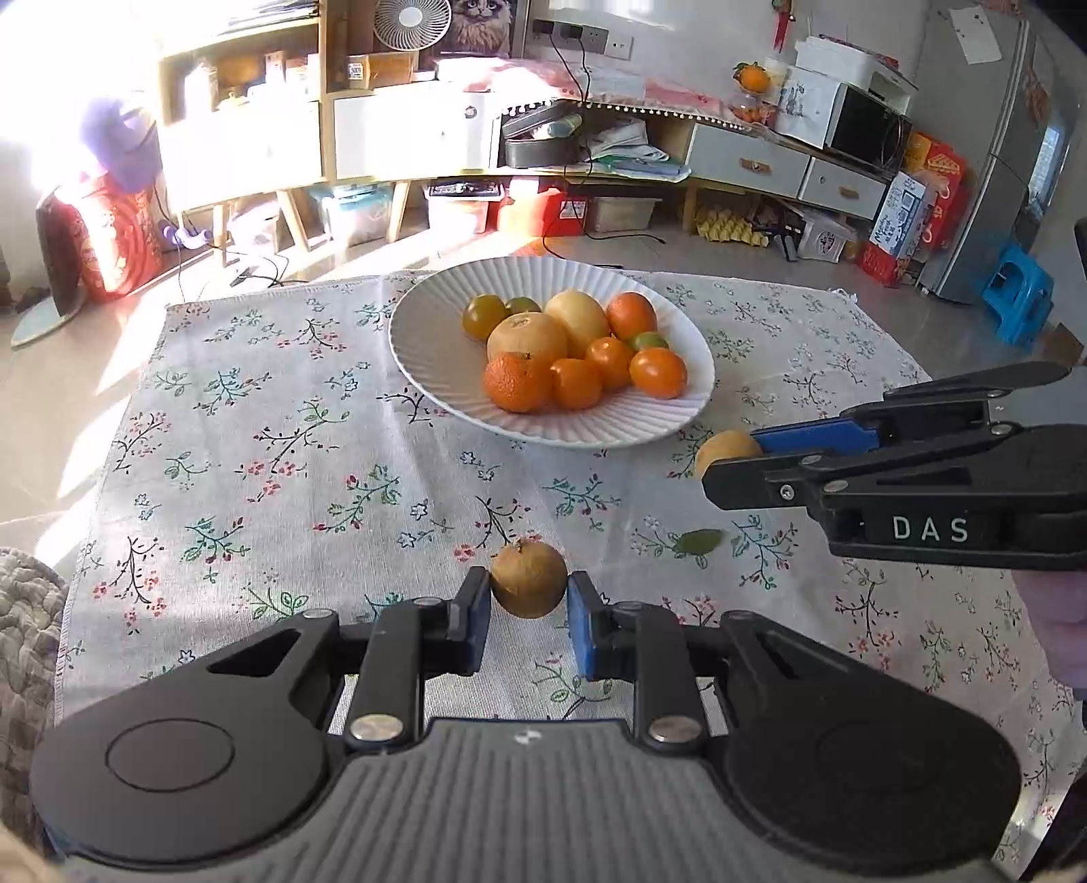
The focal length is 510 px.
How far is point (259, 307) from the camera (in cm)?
36.6
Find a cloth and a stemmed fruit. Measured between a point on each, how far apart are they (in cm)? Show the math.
Cloth: at (271, 441), depth ≈ 27.5 cm
Stemmed fruit: at (529, 578), depth ≈ 14.6 cm
Offset across the image ≈ 16.0 cm
Depth offset = 27.5 − 14.6 = 12.9 cm
Distance = √(offset across the image² + depth offset²) = √(16.0² + 12.9²) = 20.6 cm
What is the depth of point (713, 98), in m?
1.086
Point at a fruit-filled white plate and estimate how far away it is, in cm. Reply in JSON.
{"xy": [435, 380], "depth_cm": 28.1}
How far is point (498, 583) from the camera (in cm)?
14.9
